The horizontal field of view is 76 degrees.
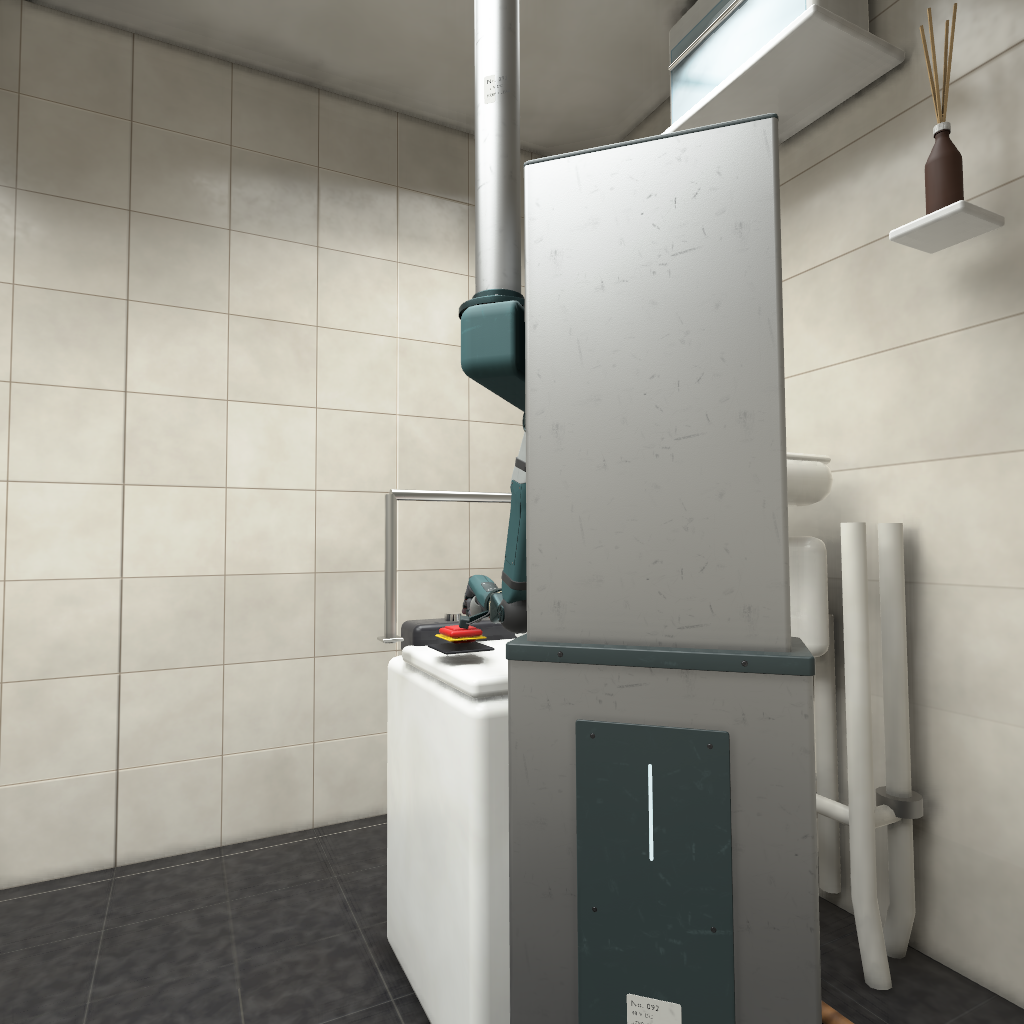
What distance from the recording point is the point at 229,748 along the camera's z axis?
2201mm

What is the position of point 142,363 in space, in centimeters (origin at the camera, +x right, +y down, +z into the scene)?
(-120.7, -48.5, 213.4)

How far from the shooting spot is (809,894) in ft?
1.735

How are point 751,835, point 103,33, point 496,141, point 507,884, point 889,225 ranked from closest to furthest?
point 751,835 < point 496,141 < point 507,884 < point 889,225 < point 103,33

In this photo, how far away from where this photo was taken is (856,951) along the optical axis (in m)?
1.603

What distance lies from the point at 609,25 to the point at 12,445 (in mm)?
2305

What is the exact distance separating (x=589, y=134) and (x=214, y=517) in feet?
6.998

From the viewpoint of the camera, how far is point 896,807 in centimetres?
155.4

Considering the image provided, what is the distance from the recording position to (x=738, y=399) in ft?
1.891

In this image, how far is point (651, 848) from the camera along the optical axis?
56.6 cm

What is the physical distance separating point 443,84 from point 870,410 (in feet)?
6.255

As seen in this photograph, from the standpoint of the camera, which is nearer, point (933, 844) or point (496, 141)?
point (496, 141)

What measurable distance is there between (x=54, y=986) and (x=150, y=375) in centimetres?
167.0

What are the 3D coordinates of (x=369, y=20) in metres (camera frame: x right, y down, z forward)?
(-0.462, -1.593, 2.118)

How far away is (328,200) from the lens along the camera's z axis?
95.73 inches

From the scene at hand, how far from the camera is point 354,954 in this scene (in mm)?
1603

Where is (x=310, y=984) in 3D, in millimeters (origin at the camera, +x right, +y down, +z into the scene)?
(-461, 1081, 1495)

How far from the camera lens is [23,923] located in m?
1.742

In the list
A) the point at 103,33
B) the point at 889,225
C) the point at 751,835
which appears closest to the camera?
the point at 751,835

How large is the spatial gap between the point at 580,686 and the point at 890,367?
5.007 ft

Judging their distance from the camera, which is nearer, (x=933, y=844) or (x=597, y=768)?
(x=597, y=768)

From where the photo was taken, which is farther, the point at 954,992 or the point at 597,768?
the point at 954,992

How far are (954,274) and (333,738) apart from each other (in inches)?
91.74
